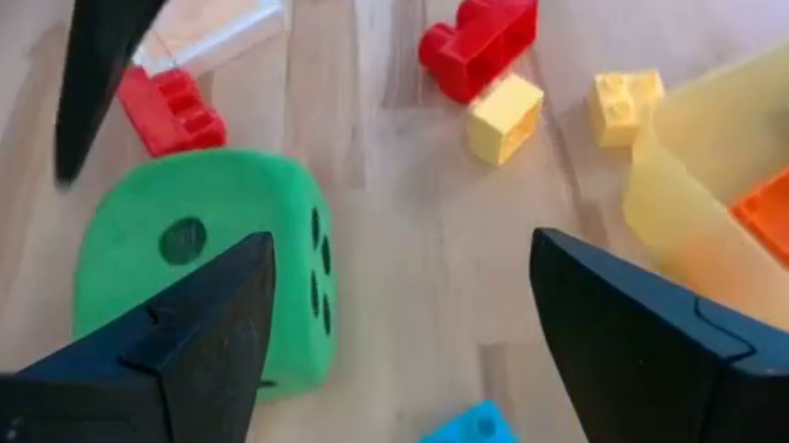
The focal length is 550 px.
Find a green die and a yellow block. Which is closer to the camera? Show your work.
Green die: pixel (205, 197), depth ≈ 19.2 cm
Yellow block: pixel (504, 111), depth ≈ 25.6 cm
Compare the depths: 19.2 < 25.6
Answer: green die
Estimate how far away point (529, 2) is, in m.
0.291
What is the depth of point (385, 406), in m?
0.224
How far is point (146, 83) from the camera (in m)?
0.289
